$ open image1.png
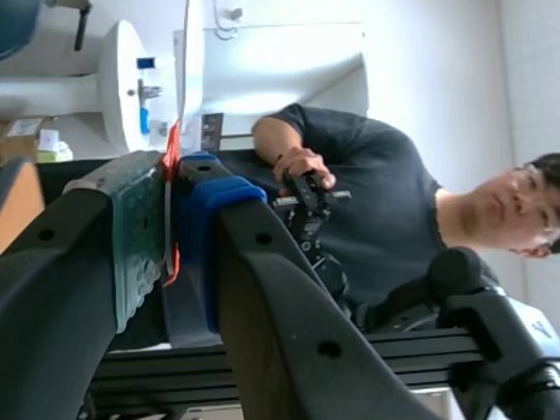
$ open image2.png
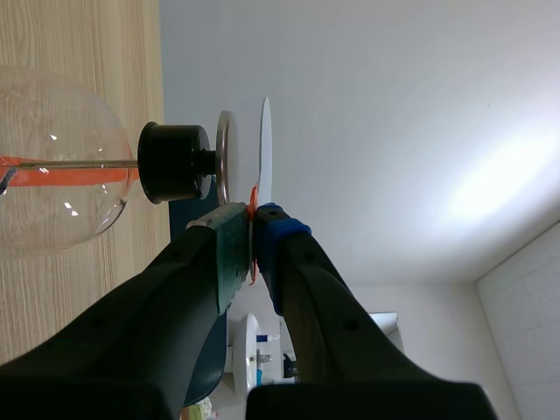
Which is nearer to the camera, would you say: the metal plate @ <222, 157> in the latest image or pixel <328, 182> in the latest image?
The metal plate @ <222, 157> in the latest image sits closer.
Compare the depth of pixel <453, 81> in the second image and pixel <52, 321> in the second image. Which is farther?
Pixel <453, 81> in the second image is further.
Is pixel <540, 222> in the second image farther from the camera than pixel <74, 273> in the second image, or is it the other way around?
I think pixel <540, 222> in the second image.
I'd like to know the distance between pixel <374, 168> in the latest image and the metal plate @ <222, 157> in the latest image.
It comes to 4.6 ft.
